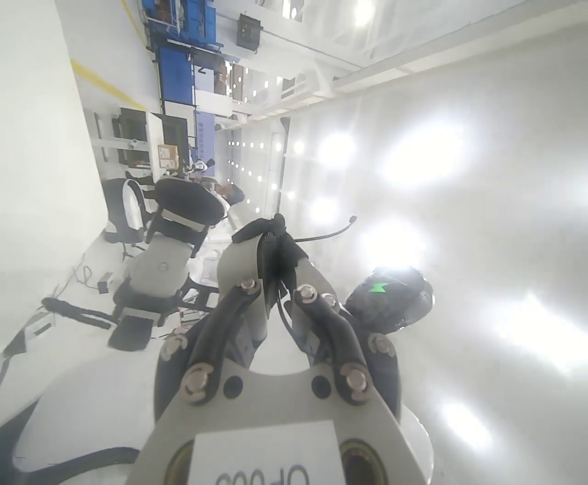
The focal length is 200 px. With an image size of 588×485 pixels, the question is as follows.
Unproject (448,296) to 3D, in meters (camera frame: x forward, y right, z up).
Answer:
(2.745, 2.217, -0.745)

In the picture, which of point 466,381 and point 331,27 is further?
point 331,27

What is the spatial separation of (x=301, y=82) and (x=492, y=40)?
3.48m

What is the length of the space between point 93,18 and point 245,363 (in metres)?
3.68

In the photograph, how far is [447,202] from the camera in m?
2.77

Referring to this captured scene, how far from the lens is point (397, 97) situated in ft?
11.17

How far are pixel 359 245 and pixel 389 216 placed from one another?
2.714 ft

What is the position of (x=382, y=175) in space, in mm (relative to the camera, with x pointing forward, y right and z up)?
(3640, 1781, 1159)

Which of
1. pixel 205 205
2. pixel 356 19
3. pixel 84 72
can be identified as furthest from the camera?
pixel 356 19

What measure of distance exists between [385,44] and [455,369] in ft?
16.63

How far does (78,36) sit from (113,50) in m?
0.93

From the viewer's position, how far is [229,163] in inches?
270.57

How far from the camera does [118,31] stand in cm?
275.0

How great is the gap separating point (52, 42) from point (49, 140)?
0.750 feet

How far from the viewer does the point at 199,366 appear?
0.06 meters

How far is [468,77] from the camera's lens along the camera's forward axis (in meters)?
2.57

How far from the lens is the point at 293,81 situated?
5.03m

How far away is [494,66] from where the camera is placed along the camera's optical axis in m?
2.36

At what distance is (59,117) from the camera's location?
47.6cm

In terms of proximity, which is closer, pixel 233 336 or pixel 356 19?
pixel 233 336

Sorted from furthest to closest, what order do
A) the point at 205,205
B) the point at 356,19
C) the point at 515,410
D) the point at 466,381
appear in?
1. the point at 356,19
2. the point at 466,381
3. the point at 515,410
4. the point at 205,205

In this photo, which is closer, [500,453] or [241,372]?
[241,372]

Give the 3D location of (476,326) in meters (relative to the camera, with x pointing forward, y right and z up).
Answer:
(2.485, 2.347, -1.037)
